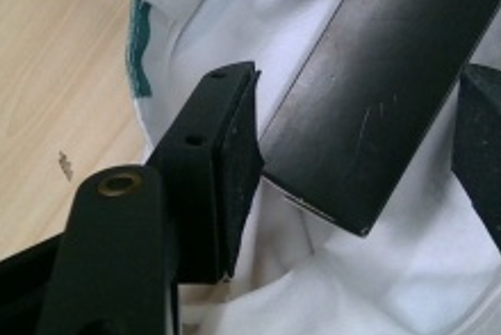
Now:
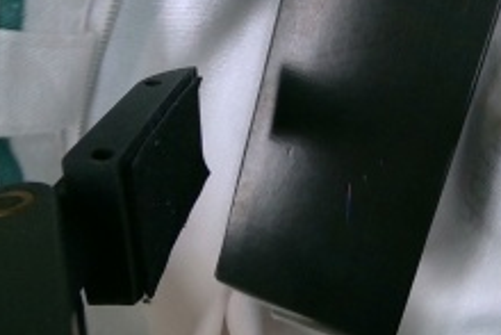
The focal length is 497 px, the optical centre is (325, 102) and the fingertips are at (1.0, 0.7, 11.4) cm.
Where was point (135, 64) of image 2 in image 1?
[230, 2]
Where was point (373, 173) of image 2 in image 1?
[374, 118]
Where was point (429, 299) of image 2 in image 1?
[387, 254]
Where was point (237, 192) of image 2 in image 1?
[286, 99]
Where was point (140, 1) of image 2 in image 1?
out of view
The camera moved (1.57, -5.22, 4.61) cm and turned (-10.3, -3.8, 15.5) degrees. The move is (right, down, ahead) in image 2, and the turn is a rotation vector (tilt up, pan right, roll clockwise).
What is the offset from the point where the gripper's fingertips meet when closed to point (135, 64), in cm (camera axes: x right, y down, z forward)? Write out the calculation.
Same point in image 1: (230, 2)
Lens distortion: small
Corrected for the turn = (230, 2) rotated by (10.3, 3.8, -15.5) degrees = (223, -66)
Parallax in y = -66 - 64 = -130 px
Pixels from centre = -66 - 102 = -168 px
Depth = (focal length · move down - pixels from centre · move ahead) / parallax = (497 · (-5.22) - (-168) · 4.61) / (-130) = (-2594.34 - (-774.48)) / (-130) = -1819.86 / (-130) = 14.0 cm
Right of the camera = (x - centre x) · depth / focal length = (135 - 325) · 14.0 / 497 = -5.4 cm
Down from the camera = (y - centre y) · depth / focal length = (64 - 102) · 14.0 / 497 = -1.1 cm
Offset = (right, down, depth) - fingertips = (-5.4, -1.1, 14.0) - (1.0, 0.7, 11.4) = (-6.4, -1.8, 2.6) cm
Would the fingertips close on that exact spot? no
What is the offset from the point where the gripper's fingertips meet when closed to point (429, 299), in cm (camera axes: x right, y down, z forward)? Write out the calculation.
Same point in image 1: (387, 254)
Lens distortion: small
Corrected for the turn = (387, 254) rotated by (10.3, 3.8, -15.5) degrees = (444, 137)
Parallax in y = 137 - 299 = -162 px
Pixels from centre = 137 - 102 = 35 px
Depth = (focal length · move down - pixels from centre · move ahead) / parallax = (497 · (-5.22) - 35 · 4.61) / (-162) = (-2594.34 - 161.35) / (-162) = -2755.69 / (-162) = 17.0 cm
Right of the camera = (x - centre x) · depth / focal length = (429 - 325) · 17.0 / 497 = 3.6 cm
Down from the camera = (y - centre y) · depth / focal length = (299 - 102) · 17.0 / 497 = 6.7 cm
Offset = (right, down, depth) - fingertips = (3.6, 6.7, 17.0) - (1.0, 0.7, 11.4) = (2.6, 6.0, 5.6) cm
Would the fingertips close on that exact spot? no
